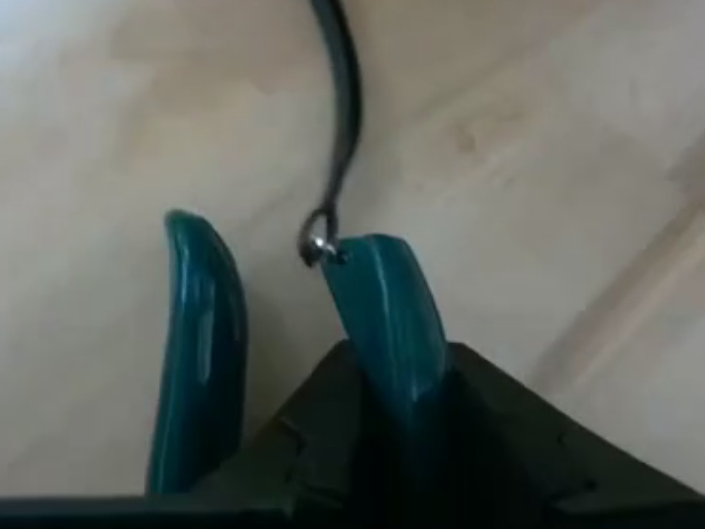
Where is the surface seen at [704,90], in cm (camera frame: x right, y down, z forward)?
(8.8, -4.4, 15.4)

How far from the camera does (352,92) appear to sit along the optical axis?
0.472 ft

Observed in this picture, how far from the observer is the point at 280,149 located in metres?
0.140

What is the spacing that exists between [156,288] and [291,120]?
4.9 centimetres

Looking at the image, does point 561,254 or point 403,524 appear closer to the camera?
point 403,524

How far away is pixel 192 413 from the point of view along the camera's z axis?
0.106 m

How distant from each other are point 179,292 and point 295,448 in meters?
0.052

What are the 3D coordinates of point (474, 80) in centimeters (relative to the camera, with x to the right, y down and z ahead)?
(2.9, -4.4, 14.8)

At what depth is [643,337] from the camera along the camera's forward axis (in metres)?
0.138

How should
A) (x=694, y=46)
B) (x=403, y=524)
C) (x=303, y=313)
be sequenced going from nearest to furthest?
(x=403, y=524)
(x=303, y=313)
(x=694, y=46)

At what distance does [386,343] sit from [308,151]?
6.4 centimetres

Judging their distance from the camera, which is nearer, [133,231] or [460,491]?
[460,491]

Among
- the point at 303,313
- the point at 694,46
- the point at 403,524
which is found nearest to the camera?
the point at 403,524

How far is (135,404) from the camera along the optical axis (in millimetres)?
126

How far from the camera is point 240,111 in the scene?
0.141 m

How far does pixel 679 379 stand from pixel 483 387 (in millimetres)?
75

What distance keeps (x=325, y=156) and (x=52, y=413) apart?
0.080 m

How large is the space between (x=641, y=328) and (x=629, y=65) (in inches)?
2.59

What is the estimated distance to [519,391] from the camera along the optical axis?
0.086 meters

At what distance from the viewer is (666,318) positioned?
140mm

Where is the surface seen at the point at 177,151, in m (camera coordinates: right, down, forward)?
(-0.040, -0.025, 0.138)

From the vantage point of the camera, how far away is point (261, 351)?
130 millimetres

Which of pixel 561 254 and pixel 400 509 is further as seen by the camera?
pixel 561 254
